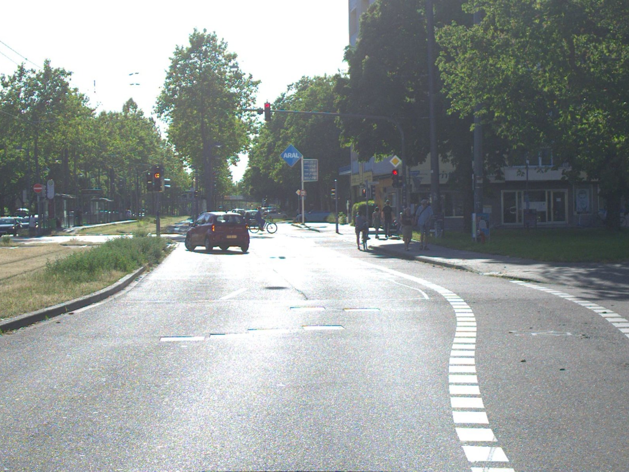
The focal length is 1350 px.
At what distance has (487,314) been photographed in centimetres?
1955

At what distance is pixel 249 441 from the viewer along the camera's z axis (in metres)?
9.03

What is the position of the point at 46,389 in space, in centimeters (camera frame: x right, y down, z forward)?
(-229, 130, 1145)

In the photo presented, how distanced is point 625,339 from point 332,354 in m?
3.90

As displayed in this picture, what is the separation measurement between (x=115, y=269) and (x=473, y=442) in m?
20.8

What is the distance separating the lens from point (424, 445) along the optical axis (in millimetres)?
8952

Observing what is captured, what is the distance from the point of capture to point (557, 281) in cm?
2810

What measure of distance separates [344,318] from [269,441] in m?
9.87

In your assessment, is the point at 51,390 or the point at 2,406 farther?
the point at 51,390

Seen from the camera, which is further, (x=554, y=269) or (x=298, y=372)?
(x=554, y=269)

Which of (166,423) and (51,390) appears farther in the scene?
(51,390)

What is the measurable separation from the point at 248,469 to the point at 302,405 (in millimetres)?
2610

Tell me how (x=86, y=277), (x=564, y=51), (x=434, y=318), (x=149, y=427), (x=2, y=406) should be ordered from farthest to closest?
(x=564, y=51) > (x=86, y=277) > (x=434, y=318) > (x=2, y=406) > (x=149, y=427)

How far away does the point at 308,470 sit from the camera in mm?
8062

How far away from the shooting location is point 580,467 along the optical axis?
324 inches

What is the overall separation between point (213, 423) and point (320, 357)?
15.0ft

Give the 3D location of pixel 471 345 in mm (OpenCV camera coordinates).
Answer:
(1787, 1233, 15329)

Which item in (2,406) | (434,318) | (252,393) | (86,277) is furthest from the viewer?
(86,277)

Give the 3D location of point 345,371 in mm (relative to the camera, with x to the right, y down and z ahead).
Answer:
(295, 1282, 12857)

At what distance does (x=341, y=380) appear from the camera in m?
12.2

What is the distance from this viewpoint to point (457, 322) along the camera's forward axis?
719 inches

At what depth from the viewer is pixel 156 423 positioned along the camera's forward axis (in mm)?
9752

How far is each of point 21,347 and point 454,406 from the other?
20.9ft
